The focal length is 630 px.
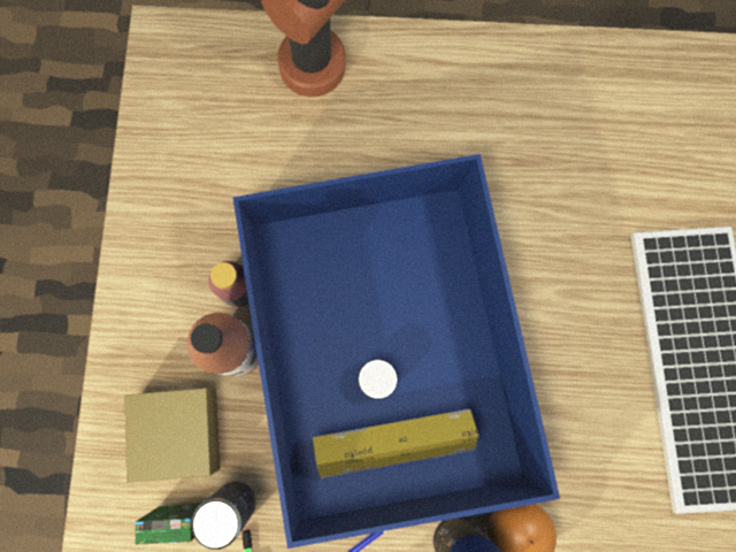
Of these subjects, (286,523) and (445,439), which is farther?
(445,439)

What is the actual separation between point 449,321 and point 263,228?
279 mm

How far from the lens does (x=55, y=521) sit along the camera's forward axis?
144.4cm

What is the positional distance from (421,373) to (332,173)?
0.979 feet

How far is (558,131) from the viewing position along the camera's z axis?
90.2 cm

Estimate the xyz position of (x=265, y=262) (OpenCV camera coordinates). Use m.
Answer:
(-0.140, -0.018, 0.847)

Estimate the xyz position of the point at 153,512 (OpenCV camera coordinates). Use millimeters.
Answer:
(-258, 285, 746)

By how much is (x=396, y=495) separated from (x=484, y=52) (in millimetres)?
623

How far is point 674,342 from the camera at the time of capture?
2.757 feet

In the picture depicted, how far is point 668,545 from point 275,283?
595 mm

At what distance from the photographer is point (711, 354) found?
0.838 meters

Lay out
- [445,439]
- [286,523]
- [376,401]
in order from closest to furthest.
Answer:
[286,523] → [445,439] → [376,401]

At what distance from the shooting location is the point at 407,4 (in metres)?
1.718

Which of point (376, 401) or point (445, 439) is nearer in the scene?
point (445, 439)

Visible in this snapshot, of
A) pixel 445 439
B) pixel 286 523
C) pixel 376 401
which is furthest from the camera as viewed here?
pixel 376 401

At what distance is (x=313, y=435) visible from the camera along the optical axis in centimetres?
81.0

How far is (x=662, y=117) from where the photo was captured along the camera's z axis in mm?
912

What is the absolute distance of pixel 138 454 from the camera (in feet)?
2.420

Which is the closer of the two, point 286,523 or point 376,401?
point 286,523

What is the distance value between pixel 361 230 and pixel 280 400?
0.827ft

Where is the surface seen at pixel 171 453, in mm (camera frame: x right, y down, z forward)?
(-234, 212, 740)

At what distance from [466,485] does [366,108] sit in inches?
20.70

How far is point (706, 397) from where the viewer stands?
2.718ft
